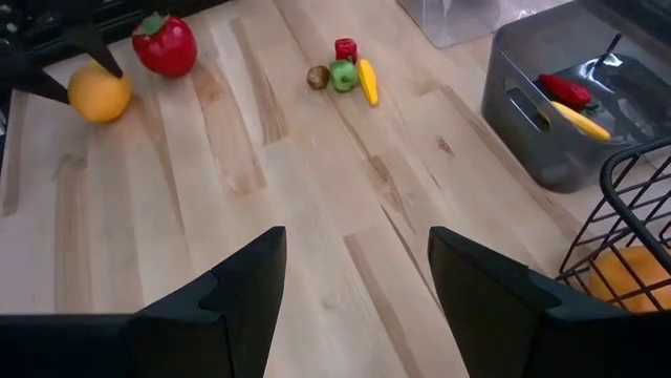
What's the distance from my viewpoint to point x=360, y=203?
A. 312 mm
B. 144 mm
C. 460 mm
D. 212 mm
A

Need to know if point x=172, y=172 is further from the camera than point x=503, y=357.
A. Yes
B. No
A

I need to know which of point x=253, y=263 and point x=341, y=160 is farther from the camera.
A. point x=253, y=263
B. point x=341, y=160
B

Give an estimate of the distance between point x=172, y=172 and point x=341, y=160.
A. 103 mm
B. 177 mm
B

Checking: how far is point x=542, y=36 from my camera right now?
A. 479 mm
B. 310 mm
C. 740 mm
B

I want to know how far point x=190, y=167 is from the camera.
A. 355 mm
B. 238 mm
A

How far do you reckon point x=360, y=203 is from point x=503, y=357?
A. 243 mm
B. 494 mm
A

